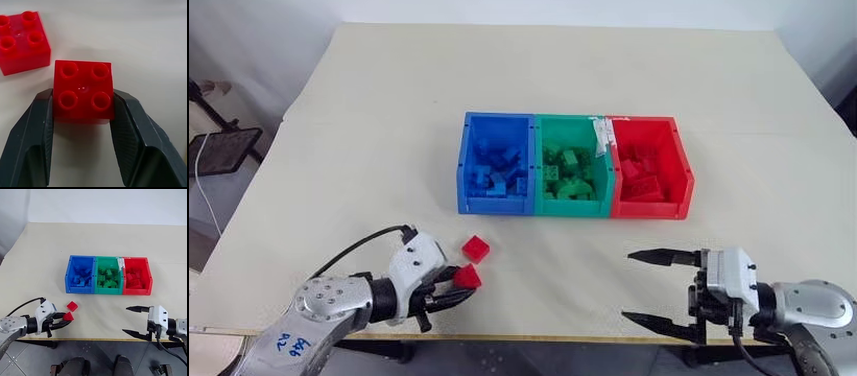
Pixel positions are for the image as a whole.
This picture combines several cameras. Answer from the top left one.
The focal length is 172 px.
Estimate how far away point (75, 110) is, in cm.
9.0
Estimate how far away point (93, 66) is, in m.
0.097
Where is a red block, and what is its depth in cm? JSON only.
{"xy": [82, 90], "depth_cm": 9.4}
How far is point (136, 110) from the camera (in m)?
0.072
